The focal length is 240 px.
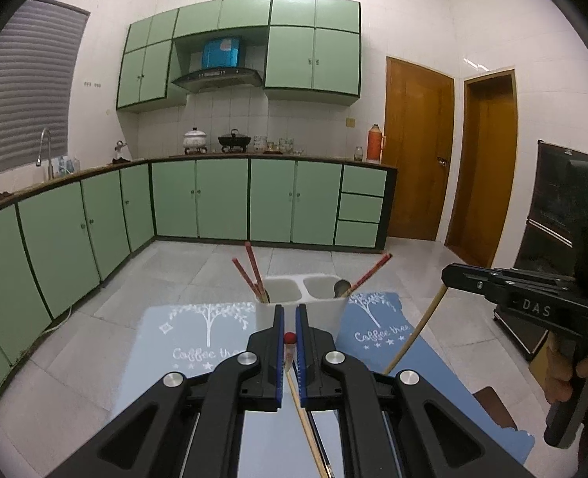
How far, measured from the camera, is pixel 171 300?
1246mm

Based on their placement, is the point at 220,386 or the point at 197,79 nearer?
the point at 220,386

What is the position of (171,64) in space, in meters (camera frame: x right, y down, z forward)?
(-1.112, -1.624, 1.557)

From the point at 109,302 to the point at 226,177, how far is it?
128.6 centimetres

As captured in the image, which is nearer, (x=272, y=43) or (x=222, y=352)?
(x=222, y=352)

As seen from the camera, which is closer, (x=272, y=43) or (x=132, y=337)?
(x=132, y=337)

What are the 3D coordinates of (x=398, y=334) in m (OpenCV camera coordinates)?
(0.217, 0.194, 0.435)

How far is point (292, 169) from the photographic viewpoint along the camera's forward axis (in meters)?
1.81

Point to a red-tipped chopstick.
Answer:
(289, 345)

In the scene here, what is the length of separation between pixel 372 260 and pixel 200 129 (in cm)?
209.8

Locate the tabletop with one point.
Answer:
(149,381)

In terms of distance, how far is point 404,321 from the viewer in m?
0.47

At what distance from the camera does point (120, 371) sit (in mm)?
718

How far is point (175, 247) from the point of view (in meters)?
1.94

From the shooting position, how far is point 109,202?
1.30 metres

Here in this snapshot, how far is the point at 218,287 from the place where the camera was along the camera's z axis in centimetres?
143.9

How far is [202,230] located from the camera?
201.3cm

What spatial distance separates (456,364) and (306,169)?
5.445 ft

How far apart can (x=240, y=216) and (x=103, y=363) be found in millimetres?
1514
